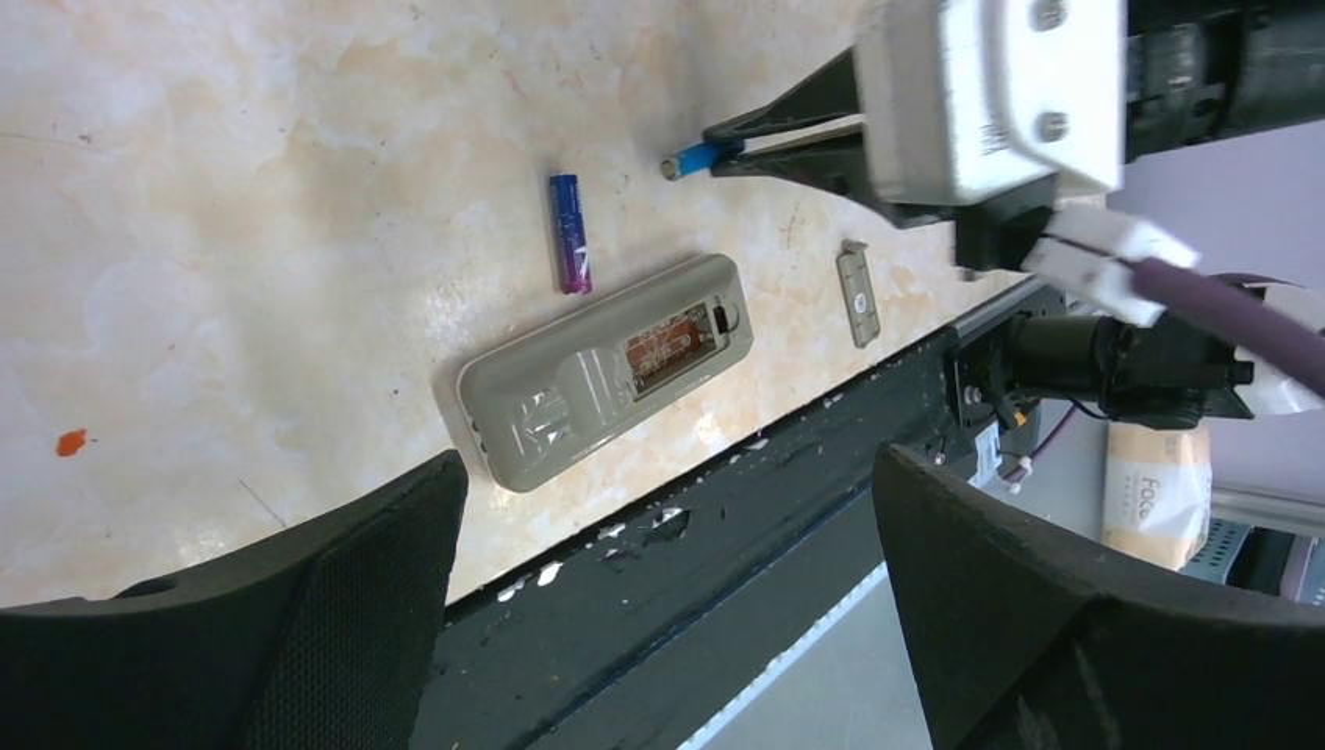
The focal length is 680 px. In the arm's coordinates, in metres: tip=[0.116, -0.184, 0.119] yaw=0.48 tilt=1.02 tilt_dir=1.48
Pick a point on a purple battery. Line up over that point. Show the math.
Purple battery: pixel (563, 186)
Going straight down, the gripper lands at: (479, 418)
Error right in the picture ≈ 0.037 m
Error up in the picture ≈ 0.081 m
Picture right, in the arm's axes = (cos(yaw), sin(yaw)) = (cos(0.48), sin(0.48)) = (0.887, 0.462)
Picture up, in the arm's axes = (-sin(yaw), cos(yaw)) = (-0.462, 0.887)
Move = error right × picture right + error up × picture up = 0.037 × (0.887, 0.462) + 0.081 × (-0.462, 0.887) = (-0.005, 0.089) m
Target = tip + move = (0.116, -0.184) + (-0.005, 0.089) = (0.111, -0.095) m
Length of the move = √((-0.005)² + 0.089²) = 0.089 m
Lined up before the move (within 0.02 m)? 0.089 ≥ 0.02, so no
